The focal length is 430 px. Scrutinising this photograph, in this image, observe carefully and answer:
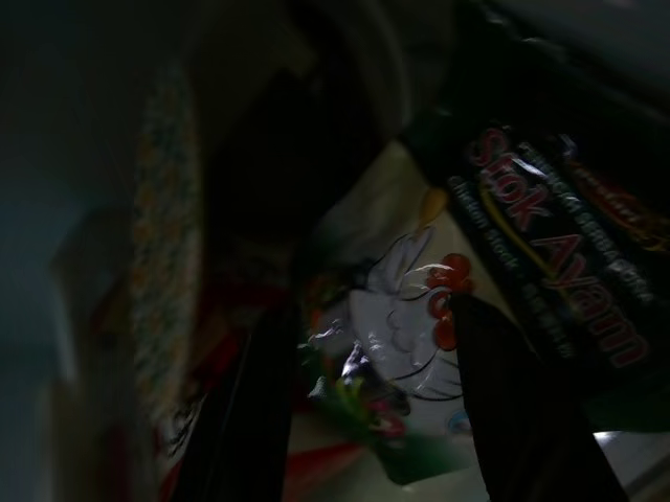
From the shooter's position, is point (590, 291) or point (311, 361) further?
point (311, 361)

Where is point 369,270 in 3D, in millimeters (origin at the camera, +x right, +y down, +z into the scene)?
(10, 7, 135)

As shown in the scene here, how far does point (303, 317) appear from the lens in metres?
0.143

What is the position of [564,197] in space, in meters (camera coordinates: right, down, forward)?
(0.053, -0.012, 0.099)

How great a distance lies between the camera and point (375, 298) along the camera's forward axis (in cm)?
12.6

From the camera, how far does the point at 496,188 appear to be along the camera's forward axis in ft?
0.370

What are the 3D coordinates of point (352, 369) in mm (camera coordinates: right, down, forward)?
(4, 37, 130)

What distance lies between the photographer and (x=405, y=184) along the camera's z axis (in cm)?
13.1

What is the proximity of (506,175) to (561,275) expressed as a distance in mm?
29

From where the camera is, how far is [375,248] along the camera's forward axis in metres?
0.138

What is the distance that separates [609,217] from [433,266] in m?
0.044

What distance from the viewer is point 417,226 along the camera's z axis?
128 mm

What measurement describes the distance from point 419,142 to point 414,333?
59 mm

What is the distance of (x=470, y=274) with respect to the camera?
0.376 ft

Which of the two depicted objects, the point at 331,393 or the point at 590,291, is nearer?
the point at 590,291

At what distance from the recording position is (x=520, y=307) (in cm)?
11.0

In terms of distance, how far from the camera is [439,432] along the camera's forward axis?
12.0cm

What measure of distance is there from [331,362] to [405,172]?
64 mm

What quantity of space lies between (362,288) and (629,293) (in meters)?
0.068

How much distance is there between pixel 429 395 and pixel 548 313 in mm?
39
